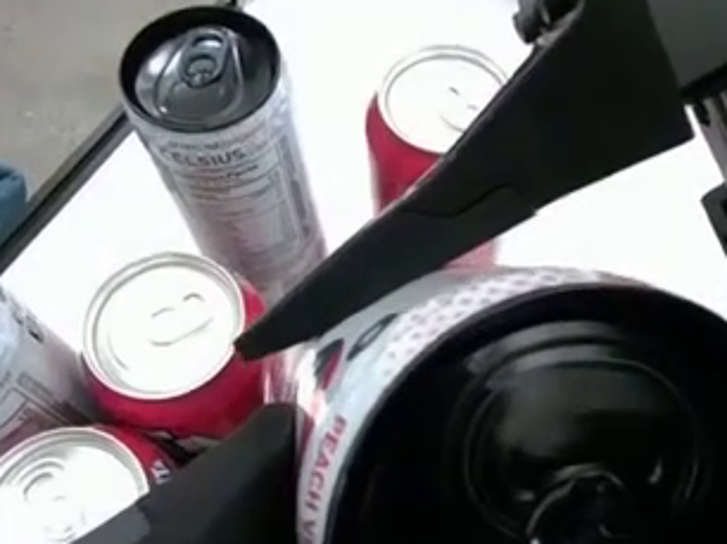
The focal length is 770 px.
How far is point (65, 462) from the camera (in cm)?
23.4
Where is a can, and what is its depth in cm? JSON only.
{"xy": [200, 70], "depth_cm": 25.7}
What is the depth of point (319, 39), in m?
0.462
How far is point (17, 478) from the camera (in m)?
0.232
